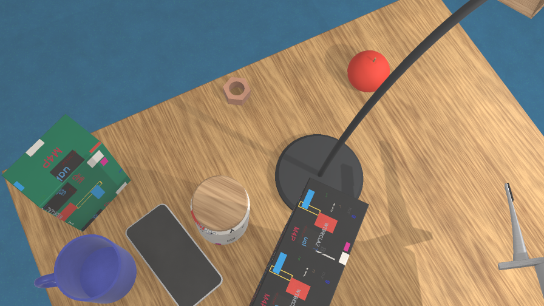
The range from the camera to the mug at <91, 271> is 65.1 centimetres.
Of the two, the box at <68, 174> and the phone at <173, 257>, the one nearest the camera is the box.
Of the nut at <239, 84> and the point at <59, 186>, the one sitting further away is the nut at <239, 84>.
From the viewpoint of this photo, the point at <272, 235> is 68.9 centimetres away.
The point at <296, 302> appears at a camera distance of 38.7 centimetres.
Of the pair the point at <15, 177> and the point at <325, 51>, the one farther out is the point at <325, 51>.
